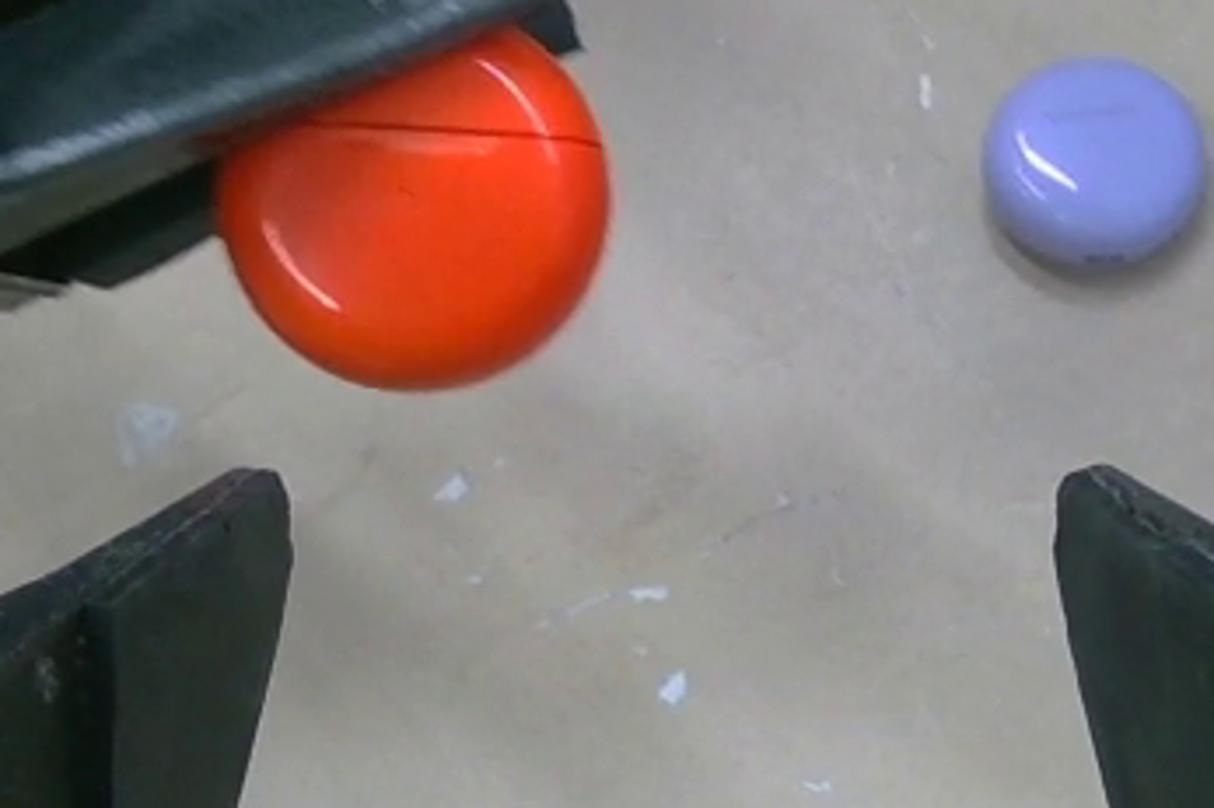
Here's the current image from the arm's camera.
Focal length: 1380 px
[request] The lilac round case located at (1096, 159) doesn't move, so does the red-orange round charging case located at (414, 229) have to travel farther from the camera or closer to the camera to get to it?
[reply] farther
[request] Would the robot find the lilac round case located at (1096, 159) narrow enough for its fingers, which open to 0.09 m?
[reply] yep
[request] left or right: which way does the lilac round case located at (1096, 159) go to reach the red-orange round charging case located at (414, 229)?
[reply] left
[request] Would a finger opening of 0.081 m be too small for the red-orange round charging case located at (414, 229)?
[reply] nope
